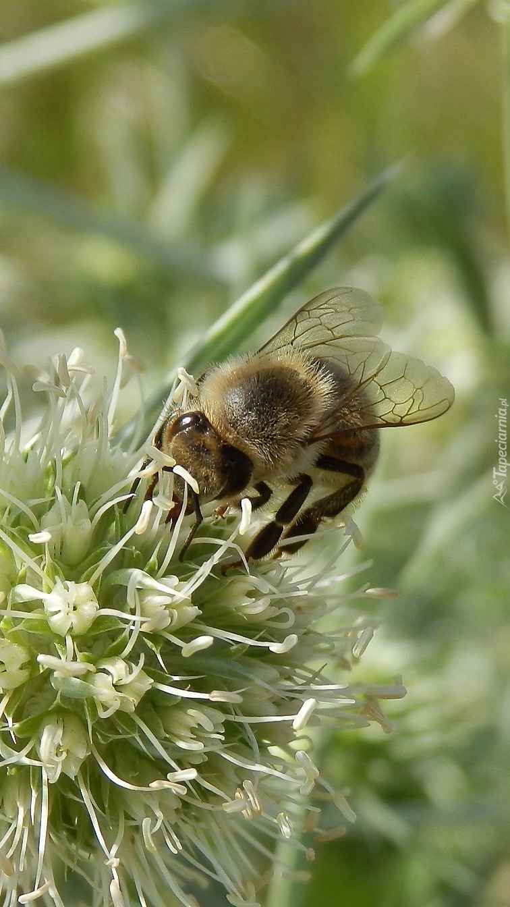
Are the camera and the honeybee separated by more than 14 cm? True or false?
False
Quick check: how far is point (447,495) from the honeybee at (297,420)?
Approximately 2.9 cm
distance point (10,647) and point (119,649)
Approximately 0.4 cm
